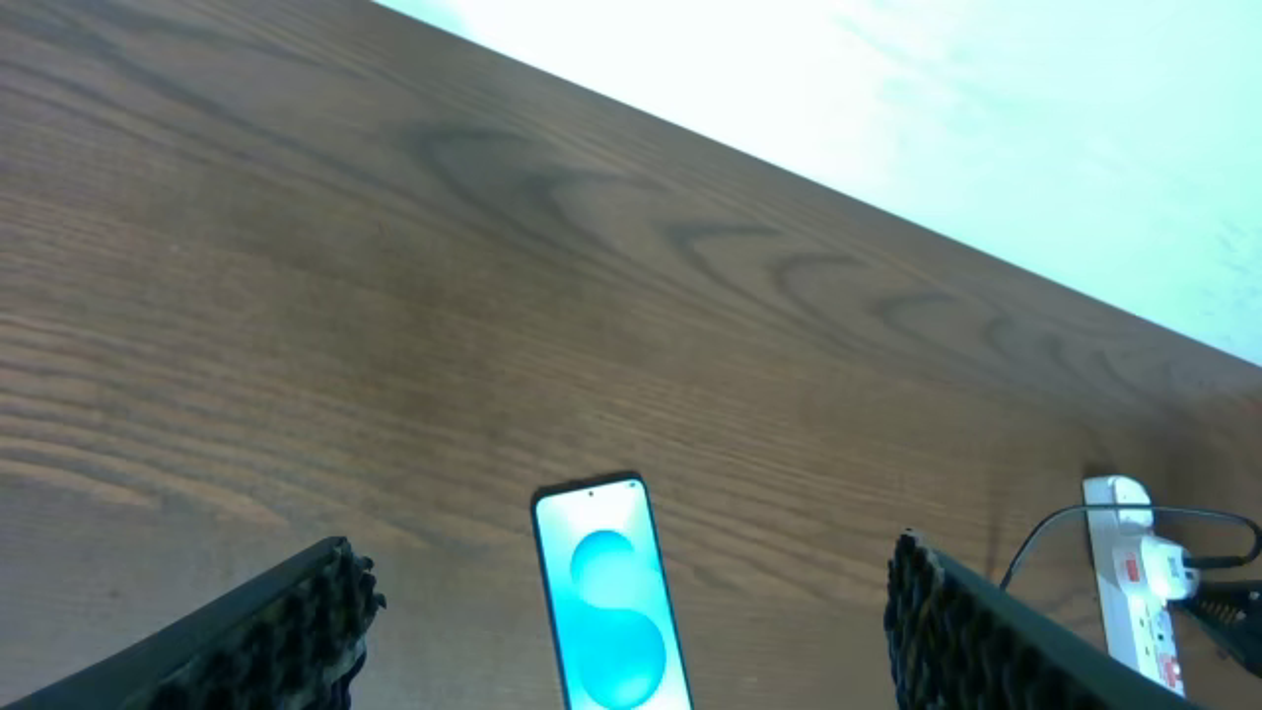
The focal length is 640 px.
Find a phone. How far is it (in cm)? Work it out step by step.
Position in the image: (620, 653)
Edges: (549, 611), (667, 588)
Apparent size = sqrt((667 - 549)^2 + (611 - 588)^2) = 120 px
True size ≈ 7.4 cm
Depth = focal length * true size / apparent size = 640 * 7.4 / 120 = 39.5 cm
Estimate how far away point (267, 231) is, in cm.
37.2
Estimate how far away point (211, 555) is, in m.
0.32
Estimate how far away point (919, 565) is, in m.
0.09
